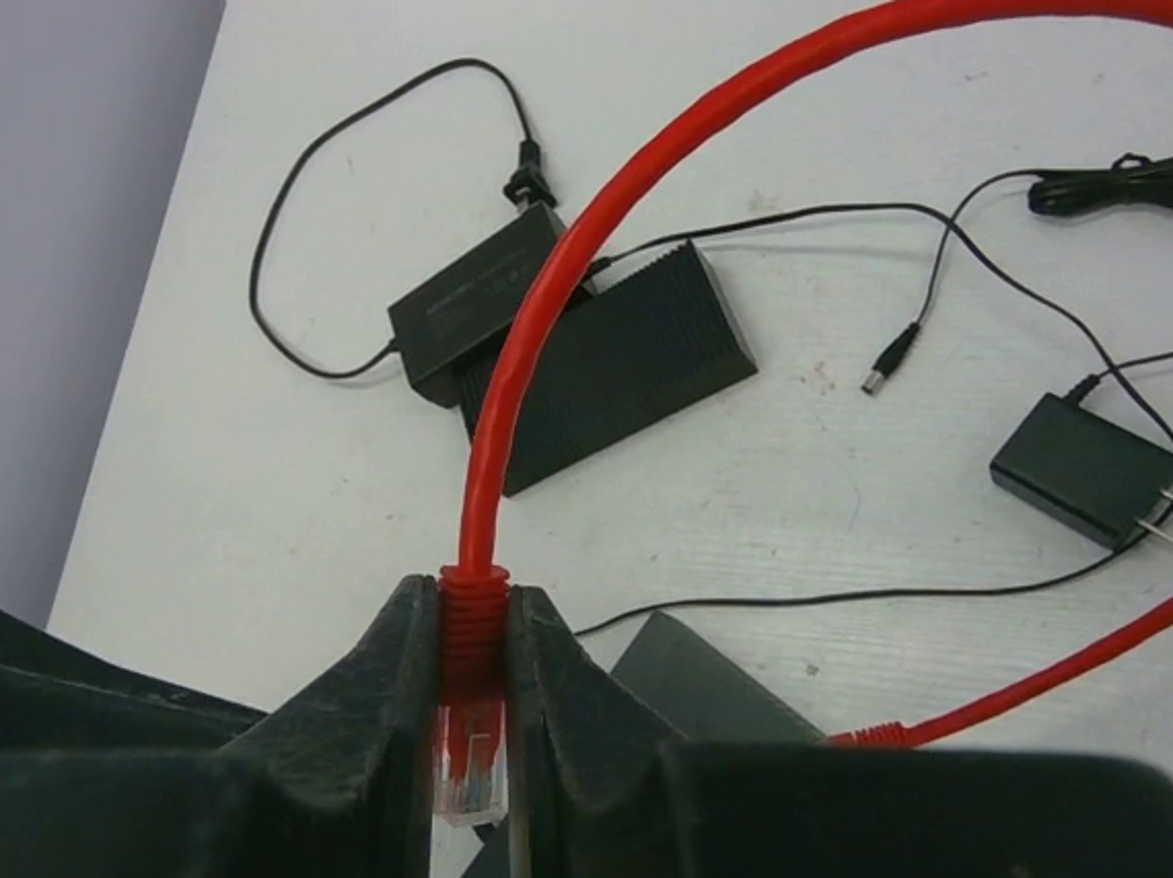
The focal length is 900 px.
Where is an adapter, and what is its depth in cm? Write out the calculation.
Location: (1077, 463)
Opposite edges: (1070, 527), (1125, 431)
Span in the image = sqrt((1125 - 1070)^2 + (527 - 431)^2) = 111 px
Actual span: about 3.7 cm
Depth = focal length * actual span / span in the image = 900 * 3.7 / 111 = 30.0 cm
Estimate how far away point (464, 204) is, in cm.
53.6
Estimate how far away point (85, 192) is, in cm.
69.8
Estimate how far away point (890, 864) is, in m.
0.031
